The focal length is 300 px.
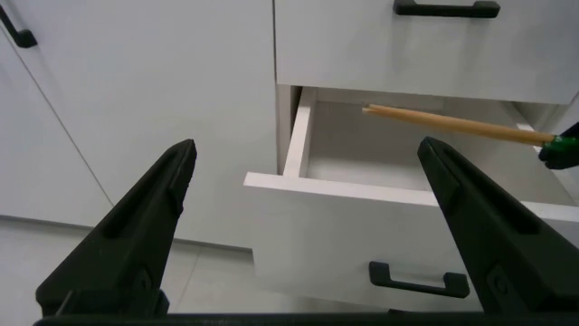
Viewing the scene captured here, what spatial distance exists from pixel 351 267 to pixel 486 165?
0.299 metres

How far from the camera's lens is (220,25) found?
1.200 ft

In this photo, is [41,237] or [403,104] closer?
[403,104]

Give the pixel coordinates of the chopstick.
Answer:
[452, 122]

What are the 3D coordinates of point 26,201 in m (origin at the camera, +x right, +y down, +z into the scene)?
(-0.615, 0.079, 0.697)

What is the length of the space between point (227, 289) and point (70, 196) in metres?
0.411

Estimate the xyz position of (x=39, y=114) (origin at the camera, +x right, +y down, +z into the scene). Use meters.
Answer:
(-0.428, -0.092, 0.509)

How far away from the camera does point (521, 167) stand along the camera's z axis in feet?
1.294

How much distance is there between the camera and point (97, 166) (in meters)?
0.576

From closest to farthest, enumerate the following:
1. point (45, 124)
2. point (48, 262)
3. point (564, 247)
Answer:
point (564, 247) < point (45, 124) < point (48, 262)

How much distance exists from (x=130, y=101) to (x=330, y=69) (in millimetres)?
312

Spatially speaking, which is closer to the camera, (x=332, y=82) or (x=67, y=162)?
(x=332, y=82)

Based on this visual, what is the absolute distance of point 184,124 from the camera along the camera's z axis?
1.559 feet

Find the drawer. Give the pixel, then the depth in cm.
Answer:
[344, 196], 26.9 cm

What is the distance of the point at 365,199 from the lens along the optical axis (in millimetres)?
268

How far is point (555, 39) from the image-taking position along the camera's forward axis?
330 mm

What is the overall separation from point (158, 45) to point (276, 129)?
0.644 ft

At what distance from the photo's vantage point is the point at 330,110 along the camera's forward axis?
0.658 metres

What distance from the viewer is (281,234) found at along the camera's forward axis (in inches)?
12.60
